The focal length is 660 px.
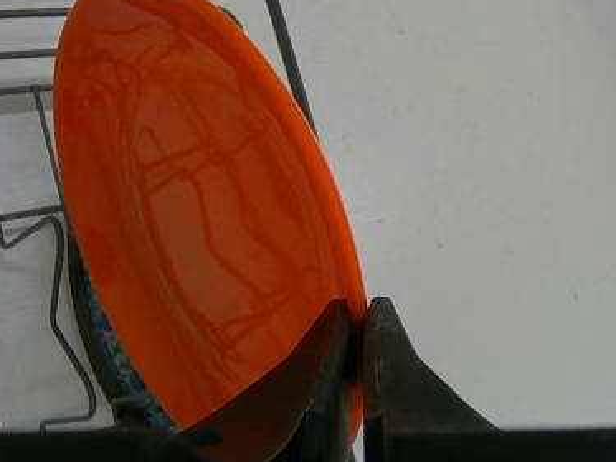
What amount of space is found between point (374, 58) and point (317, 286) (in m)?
0.315

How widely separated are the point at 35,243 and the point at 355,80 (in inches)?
8.62

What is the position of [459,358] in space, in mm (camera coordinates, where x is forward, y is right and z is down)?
(424, 101, 85)

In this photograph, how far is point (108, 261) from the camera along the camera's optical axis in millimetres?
222

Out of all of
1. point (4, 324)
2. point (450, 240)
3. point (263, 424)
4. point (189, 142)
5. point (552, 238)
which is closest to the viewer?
point (263, 424)

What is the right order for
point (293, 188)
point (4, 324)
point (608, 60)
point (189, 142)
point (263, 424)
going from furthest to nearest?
point (608, 60)
point (4, 324)
point (189, 142)
point (293, 188)
point (263, 424)

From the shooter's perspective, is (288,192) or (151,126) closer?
(288,192)

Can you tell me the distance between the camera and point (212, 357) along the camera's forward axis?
19.9 centimetres

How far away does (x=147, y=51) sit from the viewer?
7.03 inches

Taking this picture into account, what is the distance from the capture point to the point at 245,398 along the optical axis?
0.298 feet

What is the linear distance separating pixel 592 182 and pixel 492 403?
0.202 meters

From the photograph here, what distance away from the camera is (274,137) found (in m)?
0.156

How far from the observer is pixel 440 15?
1.555 feet

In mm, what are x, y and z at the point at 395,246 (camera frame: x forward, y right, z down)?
(422, 57, 10)

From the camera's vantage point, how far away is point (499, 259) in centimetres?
45.2

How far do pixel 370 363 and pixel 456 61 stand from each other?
1.346 ft

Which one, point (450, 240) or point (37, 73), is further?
point (450, 240)

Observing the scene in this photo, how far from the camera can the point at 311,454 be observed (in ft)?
0.226

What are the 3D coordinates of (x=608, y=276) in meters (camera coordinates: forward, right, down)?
(0.489, 0.236, 0.036)

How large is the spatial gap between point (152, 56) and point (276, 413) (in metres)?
0.122

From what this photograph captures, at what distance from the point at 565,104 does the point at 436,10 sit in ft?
0.434

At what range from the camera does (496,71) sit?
0.486 meters

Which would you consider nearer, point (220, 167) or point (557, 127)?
point (220, 167)
